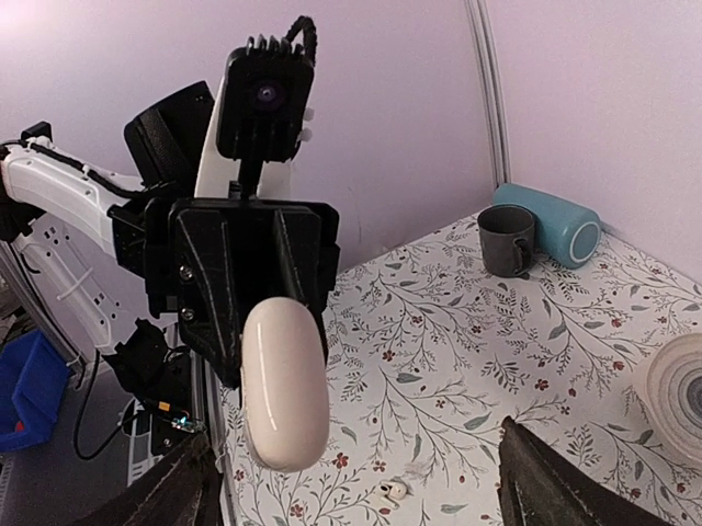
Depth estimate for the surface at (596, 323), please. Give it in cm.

43 cm

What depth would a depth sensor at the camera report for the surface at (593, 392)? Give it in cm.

35 cm

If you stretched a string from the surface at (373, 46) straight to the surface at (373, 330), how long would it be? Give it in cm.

49 cm

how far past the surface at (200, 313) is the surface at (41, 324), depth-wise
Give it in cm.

40 cm

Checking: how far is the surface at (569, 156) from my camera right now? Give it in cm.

59 cm

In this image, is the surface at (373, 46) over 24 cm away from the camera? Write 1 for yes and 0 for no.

1

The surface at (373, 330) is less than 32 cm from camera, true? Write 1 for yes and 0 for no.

0

